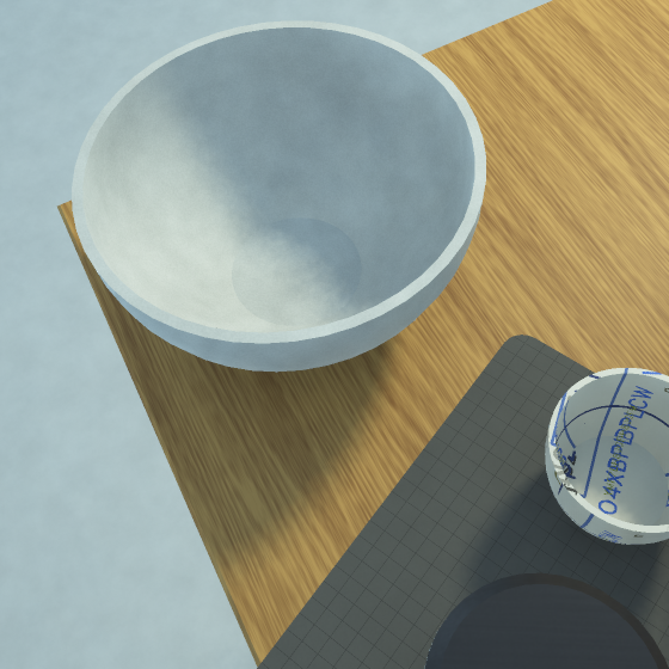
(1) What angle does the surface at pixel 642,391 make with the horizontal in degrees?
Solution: 84°
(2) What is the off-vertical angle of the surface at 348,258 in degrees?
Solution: 90°
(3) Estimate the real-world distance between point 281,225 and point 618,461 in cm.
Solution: 20cm
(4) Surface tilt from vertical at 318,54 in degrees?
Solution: 9°
